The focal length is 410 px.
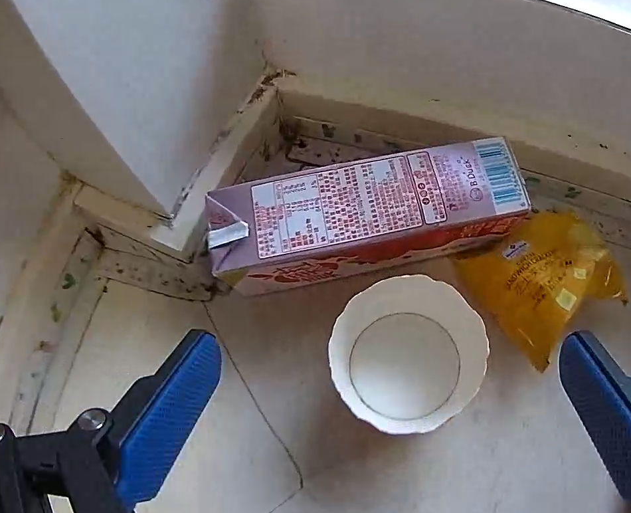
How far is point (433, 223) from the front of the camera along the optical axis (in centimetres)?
14.7

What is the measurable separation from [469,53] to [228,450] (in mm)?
191

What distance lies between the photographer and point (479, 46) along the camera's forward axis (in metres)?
0.12

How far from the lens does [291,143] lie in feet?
0.68

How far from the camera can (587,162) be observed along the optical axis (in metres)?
0.14

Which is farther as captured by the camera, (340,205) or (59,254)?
(59,254)

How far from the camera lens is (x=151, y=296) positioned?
0.668ft

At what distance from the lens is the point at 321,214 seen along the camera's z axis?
155mm

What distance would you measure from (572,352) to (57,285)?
0.24 meters

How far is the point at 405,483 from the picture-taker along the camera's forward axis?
0.508ft

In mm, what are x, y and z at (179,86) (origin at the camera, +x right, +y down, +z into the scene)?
(-54, -62, 141)

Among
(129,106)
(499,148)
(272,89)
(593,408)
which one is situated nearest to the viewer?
(593,408)

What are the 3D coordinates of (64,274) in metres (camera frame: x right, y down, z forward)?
(-0.142, 0.013, 0.200)

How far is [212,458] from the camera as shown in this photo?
0.17 metres

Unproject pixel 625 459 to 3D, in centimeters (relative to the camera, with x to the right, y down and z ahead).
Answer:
(6.2, 4.5, 6.0)

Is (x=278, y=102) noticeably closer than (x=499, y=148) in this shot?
No

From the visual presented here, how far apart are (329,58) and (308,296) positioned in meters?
0.11

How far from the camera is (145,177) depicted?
0.477ft

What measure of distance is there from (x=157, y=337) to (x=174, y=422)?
115 millimetres

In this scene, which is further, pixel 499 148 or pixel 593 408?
pixel 499 148

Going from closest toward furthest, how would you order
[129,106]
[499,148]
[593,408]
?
[593,408] → [129,106] → [499,148]

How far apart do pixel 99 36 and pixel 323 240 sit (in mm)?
105

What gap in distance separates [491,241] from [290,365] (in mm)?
108
